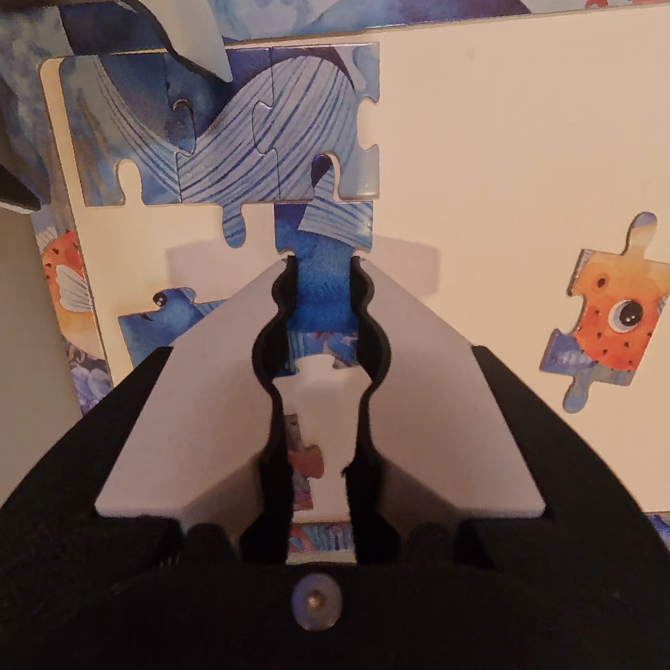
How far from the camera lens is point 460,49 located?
12.9 centimetres

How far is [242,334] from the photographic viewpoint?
97mm

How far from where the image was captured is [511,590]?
5.4 centimetres

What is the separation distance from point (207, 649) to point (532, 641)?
3.5 centimetres

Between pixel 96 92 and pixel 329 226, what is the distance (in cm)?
8.8

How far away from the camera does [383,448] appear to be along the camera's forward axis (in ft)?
0.243

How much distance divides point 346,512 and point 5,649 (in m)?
0.155

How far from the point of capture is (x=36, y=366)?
16.9 centimetres

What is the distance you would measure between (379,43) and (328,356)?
10.7cm

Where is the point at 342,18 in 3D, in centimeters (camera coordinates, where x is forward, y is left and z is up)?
(12.6, -0.2, 9.8)

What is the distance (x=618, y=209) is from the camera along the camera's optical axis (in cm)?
14.8

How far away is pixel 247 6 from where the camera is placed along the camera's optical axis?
12.4 centimetres

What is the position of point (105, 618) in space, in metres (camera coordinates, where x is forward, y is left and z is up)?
(0.050, 0.025, -0.031)

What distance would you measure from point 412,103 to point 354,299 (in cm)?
6.8

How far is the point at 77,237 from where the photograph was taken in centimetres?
15.0

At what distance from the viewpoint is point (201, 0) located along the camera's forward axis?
99 millimetres

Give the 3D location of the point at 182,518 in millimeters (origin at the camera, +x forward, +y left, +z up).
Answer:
(64, 22, -26)

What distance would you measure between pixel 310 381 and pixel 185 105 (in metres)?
0.107
